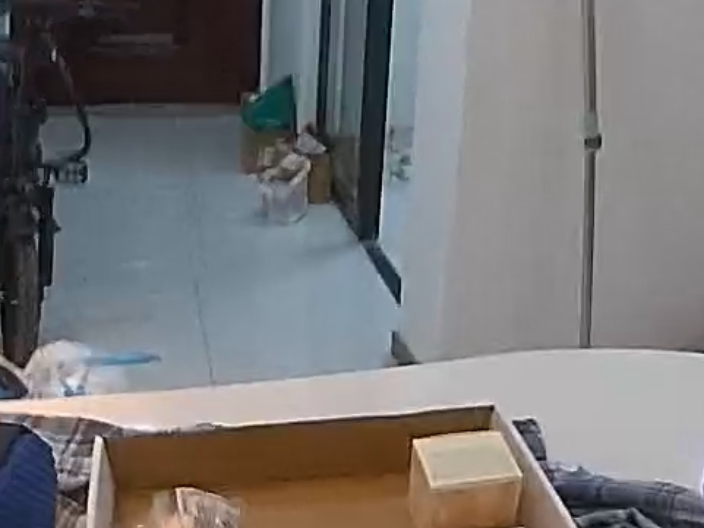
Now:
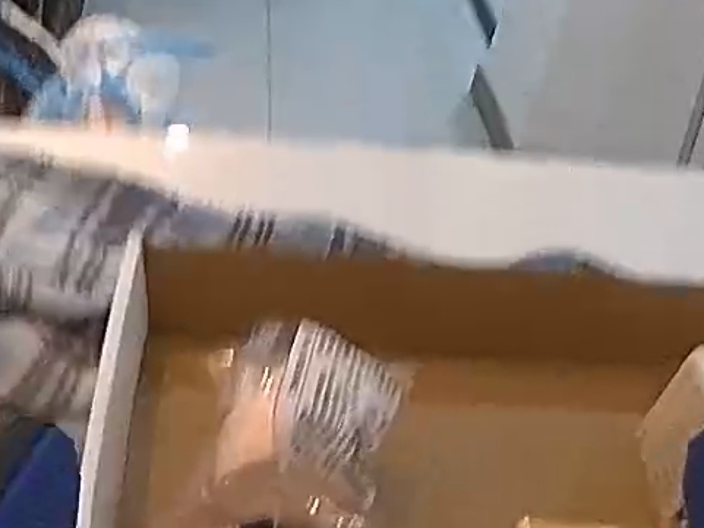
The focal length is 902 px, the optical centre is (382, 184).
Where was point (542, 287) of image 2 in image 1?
[330, 429]
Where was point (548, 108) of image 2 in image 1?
[456, 351]
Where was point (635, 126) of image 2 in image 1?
[537, 347]
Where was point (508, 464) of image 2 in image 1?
out of view
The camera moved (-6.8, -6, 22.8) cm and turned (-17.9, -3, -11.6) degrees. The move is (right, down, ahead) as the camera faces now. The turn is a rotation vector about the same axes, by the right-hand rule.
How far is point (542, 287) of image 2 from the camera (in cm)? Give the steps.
In image 1: (330, 429)
Lens distortion: too large to triangulate
Depth ≈ 29.8 cm
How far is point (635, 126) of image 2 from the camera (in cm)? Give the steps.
In image 1: (537, 347)
Lens distortion: too large to triangulate
Depth ≈ 164.8 cm
